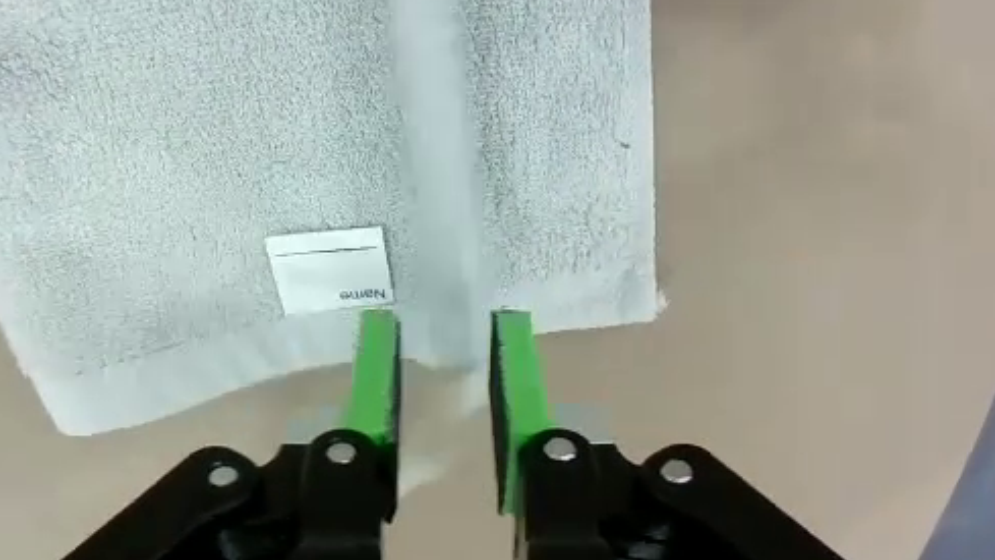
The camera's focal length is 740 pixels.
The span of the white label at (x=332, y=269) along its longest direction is 0.032 meters.
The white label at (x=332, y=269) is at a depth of 0.201 meters.
